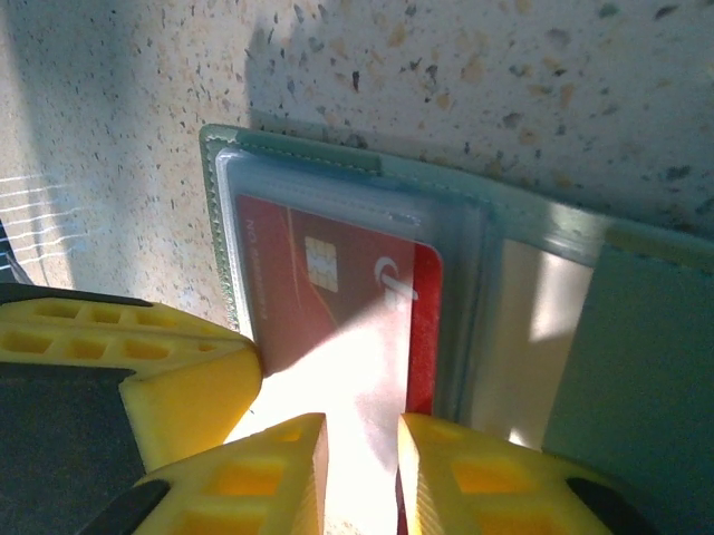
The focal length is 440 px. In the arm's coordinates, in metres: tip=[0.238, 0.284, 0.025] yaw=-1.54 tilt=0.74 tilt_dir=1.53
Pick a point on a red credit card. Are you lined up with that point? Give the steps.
Red credit card: at (324, 290)
Spot straight below the gripper: (385, 417)
Error right in the image ≈ -0.016 m
Error up in the image ≈ 0.027 m
Image right, in the arm's axes = (cos(yaw), sin(yaw)) = (cos(-1.54), sin(-1.54)) = (0.031, -1.000)
Image up, in the arm's axes = (-sin(yaw), cos(yaw)) = (1.000, 0.031)
Move = error right × image right + error up × image up = -0.016 × (0.031, -1.000) + 0.027 × (1.000, 0.031) = (0.027, 0.017) m
Target = tip + move = (0.238, 0.284) + (0.027, 0.017) = (0.265, 0.301) m
Distance to move = √(0.027² + 0.017²) = 0.032 m
Lined up (within 0.02 m)? 0.032 ≥ 0.02, so no
